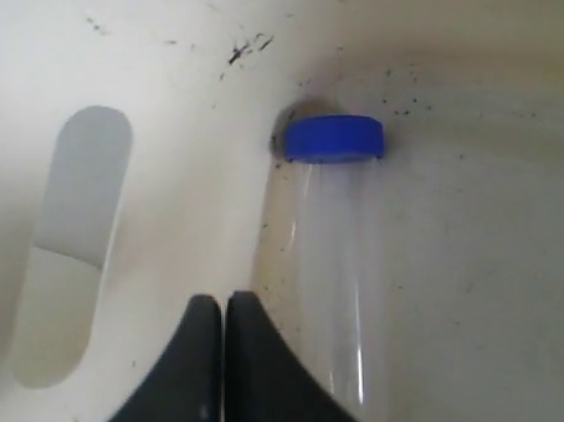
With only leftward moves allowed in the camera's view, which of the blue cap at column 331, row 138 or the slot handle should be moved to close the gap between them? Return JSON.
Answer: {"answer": "the blue cap"}
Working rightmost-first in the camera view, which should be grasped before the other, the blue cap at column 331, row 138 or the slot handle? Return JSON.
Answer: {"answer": "the blue cap"}
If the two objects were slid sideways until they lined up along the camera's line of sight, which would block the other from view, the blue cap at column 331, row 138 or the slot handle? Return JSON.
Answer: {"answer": "the blue cap"}
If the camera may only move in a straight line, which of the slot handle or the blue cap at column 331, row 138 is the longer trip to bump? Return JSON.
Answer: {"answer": "the slot handle"}
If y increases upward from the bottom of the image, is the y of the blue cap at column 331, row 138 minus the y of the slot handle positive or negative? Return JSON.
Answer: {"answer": "positive"}
